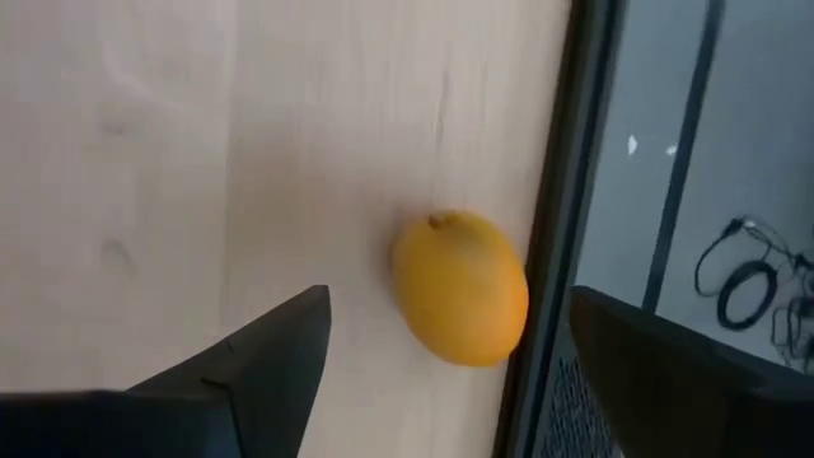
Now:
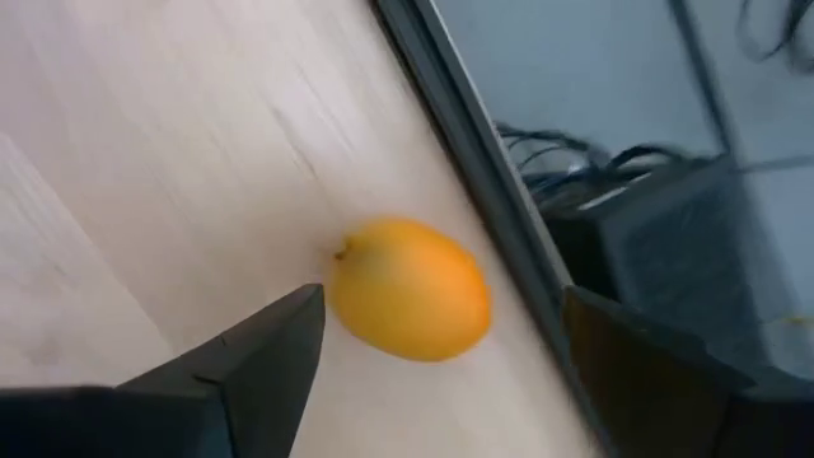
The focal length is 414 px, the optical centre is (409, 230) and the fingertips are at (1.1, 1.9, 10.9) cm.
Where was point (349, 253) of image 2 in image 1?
[445, 227]
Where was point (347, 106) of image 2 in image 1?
[497, 110]
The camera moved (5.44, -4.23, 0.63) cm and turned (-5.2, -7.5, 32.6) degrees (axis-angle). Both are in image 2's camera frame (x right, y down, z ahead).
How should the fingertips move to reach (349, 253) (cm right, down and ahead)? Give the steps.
Match in image 1: (445, 227)
Lens distortion: small
Corrected for the turn = (445, 227) rotated by (5.2, 7.5, -32.6) degrees = (480, 156)
Parallax in x = 480 - 349 = 131 px
Pixels from centre = 480 - 409 = 71 px
Depth = (focal length · move right - pixels from centre · move ahead) / parallax = (414 · 5.44 - 71 · 0.63) / 131 = (2252.16 - 44.73) / 131 = 2207.43 / 131 = 16.9 cm
Right of the camera = (x - centre x) · depth / focal length = (349 - 409) · 16.9 / 414 = -2.4 cm
Down from the camera = (y - centre y) · depth / focal length = (253 - 230) · 16.9 / 414 = 0.9 cm
From the fingertips = (right, down, depth) - fingertips = (-2.4, 0.9, 16.9) - (1.1, 1.9, 10.9) = (-3.5, -1.0, 6.0) cm
Is that point where the fingertips would close? no
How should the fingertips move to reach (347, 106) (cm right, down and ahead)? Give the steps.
Match in image 1: (497, 110)
Lens distortion: small
Corrected for the turn = (497, 110) rotated by (5.2, 7.5, -32.6) degrees = (461, 20)
Parallax in x = 461 - 347 = 114 px
Pixels from centre = 461 - 409 = 52 px
Depth = (focal length · move right - pixels from centre · move ahead) / parallax = (414 · 5.44 - 52 · 0.63) / 114 = (2252.16 - 32.76) / 114 = 2219.4 / 114 = 19.5 cm
Right of the camera = (x - centre x) · depth / focal length = (347 - 409) · 19.5 / 414 = -2.9 cm
Down from the camera = (y - centre y) · depth / focal length = (106 - 230) · 19.5 / 414 = -5.8 cm
From the fingertips = (right, down, depth) - fingertips = (-2.9, -5.8, 19.5) - (1.1, 1.9, 10.9) = (-4.0, -7.7, 8.6) cm
Is that point where the fingertips would close? no
